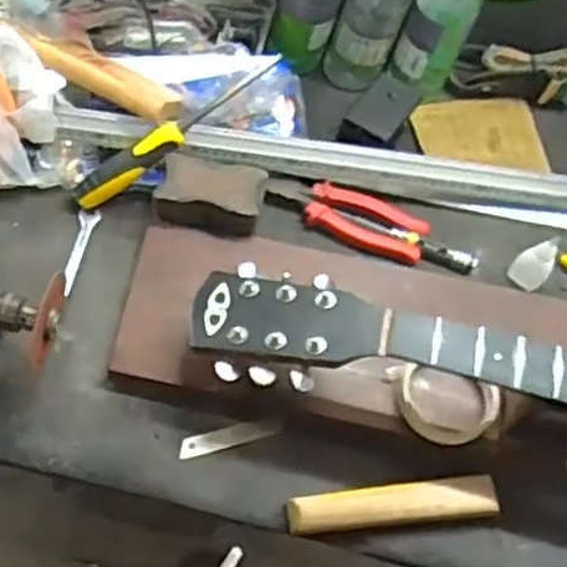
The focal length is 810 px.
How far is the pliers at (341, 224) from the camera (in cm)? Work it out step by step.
Edges: (266, 185), (418, 264)
Actual size parallel to the image plane: about 17.9 cm
Apparent size = sqrt((418 - 266)^2 + (264 - 185)^2) = 171 px
Distance = focal length * actual size / apparent size = 810 * 17.9 / 171 = 84.8 cm
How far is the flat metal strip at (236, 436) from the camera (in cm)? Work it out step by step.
Edges: (179, 451), (282, 422)
Actual size parallel to the image plane: about 10.0 cm
Apparent size = sqrt((282 - 179)^2 + (451 - 422)^2) = 107 px
Distance = focal length * actual size / apparent size = 810 * 10.0 / 107 = 75.7 cm
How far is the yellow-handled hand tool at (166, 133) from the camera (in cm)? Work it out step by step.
Edges: (76, 205), (278, 55)
Actual size parallel to the image plane: about 25.4 cm
Apparent size = sqrt((278 - 76)^2 + (205 - 55)^2) = 252 px
Distance = focal length * actual size / apparent size = 810 * 25.4 / 252 = 81.6 cm
